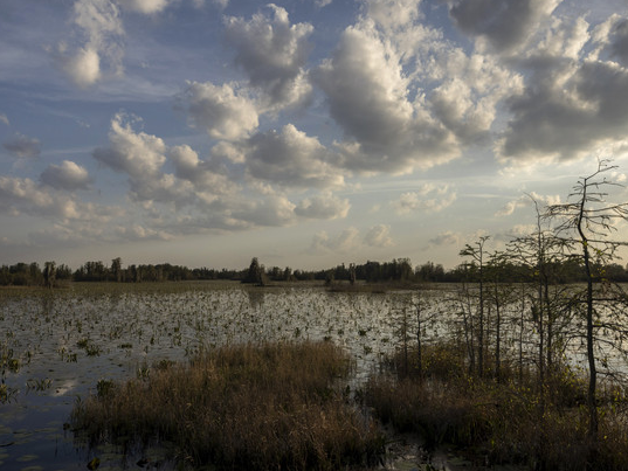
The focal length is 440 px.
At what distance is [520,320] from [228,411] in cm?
647

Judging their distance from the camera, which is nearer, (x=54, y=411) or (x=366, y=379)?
(x=54, y=411)

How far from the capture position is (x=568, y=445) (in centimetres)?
668

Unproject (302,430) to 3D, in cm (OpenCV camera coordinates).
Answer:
(-13, 346, 775)

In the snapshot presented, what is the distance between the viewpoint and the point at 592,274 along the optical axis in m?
6.94

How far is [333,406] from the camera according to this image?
30.0 ft

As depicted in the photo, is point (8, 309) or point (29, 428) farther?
point (8, 309)

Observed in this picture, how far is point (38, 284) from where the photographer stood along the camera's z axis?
75.0 metres

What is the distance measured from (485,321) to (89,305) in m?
35.7

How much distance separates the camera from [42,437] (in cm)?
966

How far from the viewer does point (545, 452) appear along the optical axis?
680 cm

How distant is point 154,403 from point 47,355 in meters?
10.2

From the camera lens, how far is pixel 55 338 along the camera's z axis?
22.4 meters

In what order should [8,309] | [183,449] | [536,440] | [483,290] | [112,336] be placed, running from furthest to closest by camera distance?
[8,309]
[112,336]
[483,290]
[183,449]
[536,440]

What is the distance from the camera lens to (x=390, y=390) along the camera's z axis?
34.8ft

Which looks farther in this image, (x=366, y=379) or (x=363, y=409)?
(x=366, y=379)

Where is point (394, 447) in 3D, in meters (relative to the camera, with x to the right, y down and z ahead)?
(1.66, 4.19, 8.44)

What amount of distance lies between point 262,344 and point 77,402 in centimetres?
757

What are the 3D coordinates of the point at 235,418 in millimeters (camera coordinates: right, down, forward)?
(-1385, 3477, 8439)

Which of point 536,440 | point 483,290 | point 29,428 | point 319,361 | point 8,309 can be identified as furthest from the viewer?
point 8,309

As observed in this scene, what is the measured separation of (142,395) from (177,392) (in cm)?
78

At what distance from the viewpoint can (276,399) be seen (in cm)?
1035

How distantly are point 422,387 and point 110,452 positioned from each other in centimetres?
682
